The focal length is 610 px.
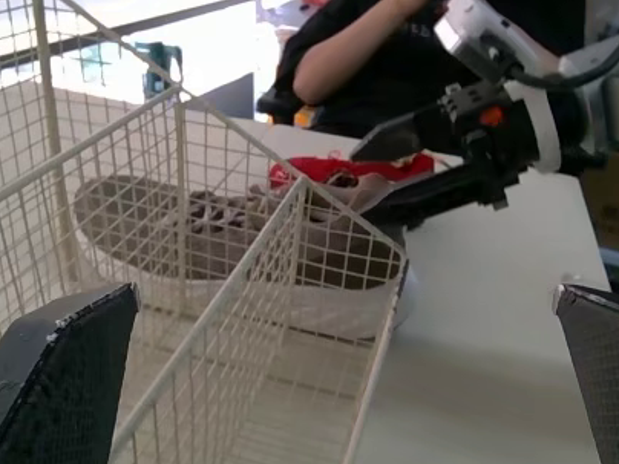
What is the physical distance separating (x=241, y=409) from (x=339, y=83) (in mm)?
853

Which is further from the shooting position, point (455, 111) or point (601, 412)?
point (455, 111)

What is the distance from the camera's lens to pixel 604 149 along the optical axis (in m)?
0.367

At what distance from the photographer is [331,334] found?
1.350ft

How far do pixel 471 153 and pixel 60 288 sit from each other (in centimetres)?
28.0

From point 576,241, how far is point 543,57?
0.993 ft

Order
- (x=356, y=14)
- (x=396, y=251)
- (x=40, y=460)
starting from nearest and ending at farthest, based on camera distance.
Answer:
(x=40, y=460) → (x=396, y=251) → (x=356, y=14)

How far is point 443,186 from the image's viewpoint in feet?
1.217

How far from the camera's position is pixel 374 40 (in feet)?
3.441

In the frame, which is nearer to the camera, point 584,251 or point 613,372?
point 613,372

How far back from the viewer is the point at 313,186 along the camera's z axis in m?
0.316

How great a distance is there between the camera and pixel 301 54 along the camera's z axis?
1.183m

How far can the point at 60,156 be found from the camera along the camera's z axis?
26.2cm

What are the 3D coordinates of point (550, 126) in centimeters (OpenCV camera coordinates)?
(13.7, -6.0, 34.7)

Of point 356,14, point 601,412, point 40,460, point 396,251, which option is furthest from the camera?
point 356,14

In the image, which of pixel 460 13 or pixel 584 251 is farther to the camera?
pixel 584 251

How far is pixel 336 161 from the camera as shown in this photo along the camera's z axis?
21.94 inches

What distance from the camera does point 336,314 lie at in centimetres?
38.7

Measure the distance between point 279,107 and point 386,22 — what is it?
29.7 cm

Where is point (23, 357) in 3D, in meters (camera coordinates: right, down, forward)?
(-0.033, 0.015, 0.068)

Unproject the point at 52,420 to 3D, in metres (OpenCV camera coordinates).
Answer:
(-0.029, 0.021, 0.066)

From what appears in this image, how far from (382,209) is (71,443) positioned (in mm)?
334
